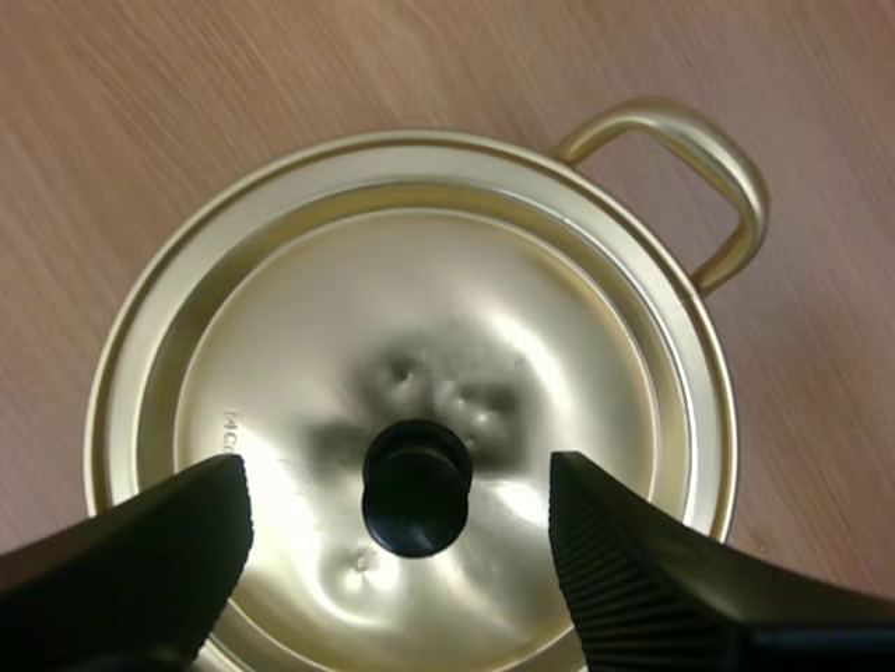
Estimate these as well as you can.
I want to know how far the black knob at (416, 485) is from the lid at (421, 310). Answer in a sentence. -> The distance is about 5.0 cm.
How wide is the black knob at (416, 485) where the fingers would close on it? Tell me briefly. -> Maybe 2.2 cm.
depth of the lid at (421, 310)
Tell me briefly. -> 14.8 cm.
